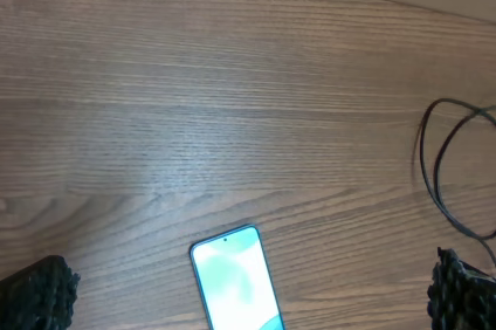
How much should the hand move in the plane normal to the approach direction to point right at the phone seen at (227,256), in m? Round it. 0.03 left and 0.21 down
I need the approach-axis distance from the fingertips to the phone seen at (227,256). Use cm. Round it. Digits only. 23
